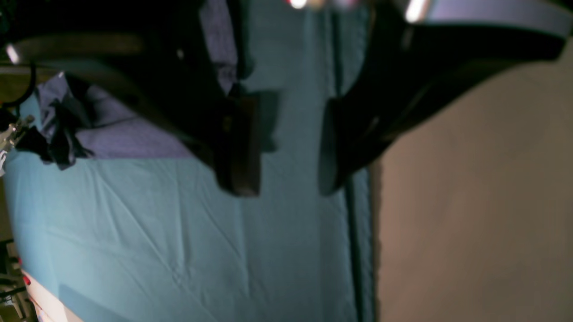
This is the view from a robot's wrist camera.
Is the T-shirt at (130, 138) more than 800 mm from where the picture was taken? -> no
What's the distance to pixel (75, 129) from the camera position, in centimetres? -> 50.1
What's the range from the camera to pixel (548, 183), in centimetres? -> 17.3
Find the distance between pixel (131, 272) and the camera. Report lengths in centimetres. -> 48.3
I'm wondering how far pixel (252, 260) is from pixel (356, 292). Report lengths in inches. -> 5.5
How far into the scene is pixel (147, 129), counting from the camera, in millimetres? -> 393
